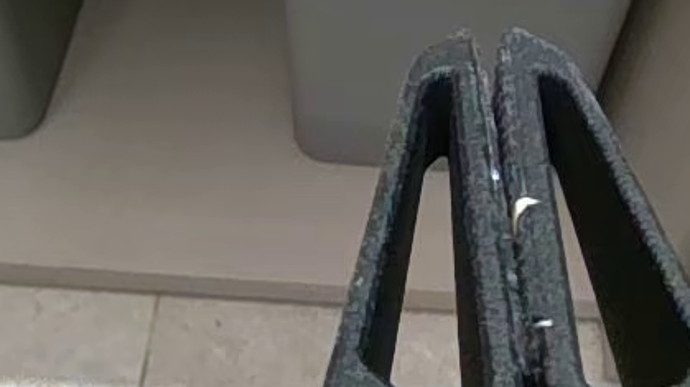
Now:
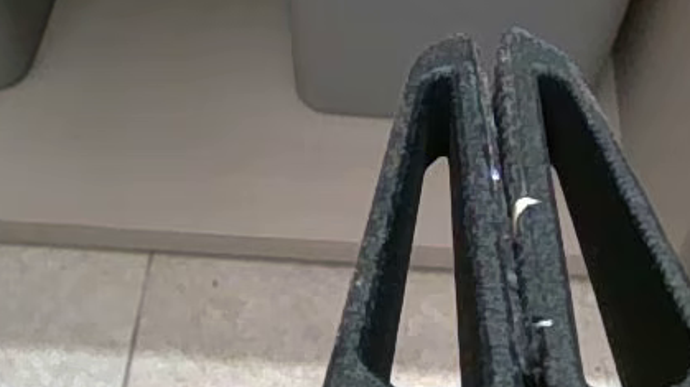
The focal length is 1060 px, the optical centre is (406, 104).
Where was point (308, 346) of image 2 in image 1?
[307, 383]
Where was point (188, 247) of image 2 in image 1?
[193, 289]
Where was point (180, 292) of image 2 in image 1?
[186, 332]
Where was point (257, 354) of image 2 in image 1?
out of view
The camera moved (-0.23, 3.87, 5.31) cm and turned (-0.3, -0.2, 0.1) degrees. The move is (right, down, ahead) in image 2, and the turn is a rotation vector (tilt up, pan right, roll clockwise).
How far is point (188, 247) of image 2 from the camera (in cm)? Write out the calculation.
Match in image 1: (193, 289)
Lens distortion: small
With the camera's turn undone = (193, 289) rotated by (0.3, 0.2, -0.1) degrees = (197, 284)
Disparity in y = 284 - 247 = 37 px
Pixels from centre = 284 - 104 = 180 px
Depth = (focal length × move down - pixels from centre × move ahead) / disparity = (1060 × 3.87 - 180 × 5.31) / 37 = (4102.2 - 955.8) / 37 = 3146.4 / 37 = 85.0 cm
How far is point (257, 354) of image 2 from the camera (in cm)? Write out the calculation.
Match in image 1: out of view, so can't triangulate
Depth ≈ 80.1 cm
